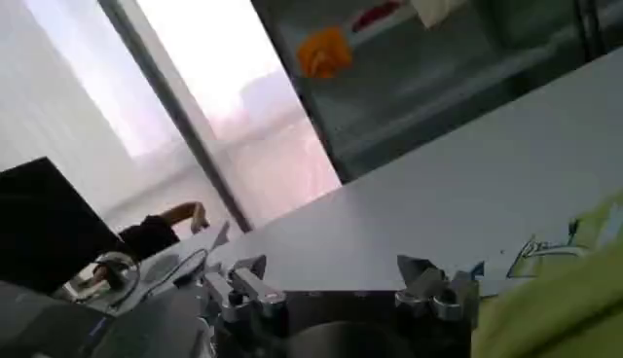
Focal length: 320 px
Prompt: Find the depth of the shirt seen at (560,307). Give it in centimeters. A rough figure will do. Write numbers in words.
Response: twenty-five centimetres

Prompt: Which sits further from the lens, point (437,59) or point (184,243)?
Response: point (437,59)

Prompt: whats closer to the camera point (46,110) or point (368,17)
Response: point (368,17)

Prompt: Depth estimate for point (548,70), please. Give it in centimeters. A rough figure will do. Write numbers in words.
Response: one hundred forty-nine centimetres

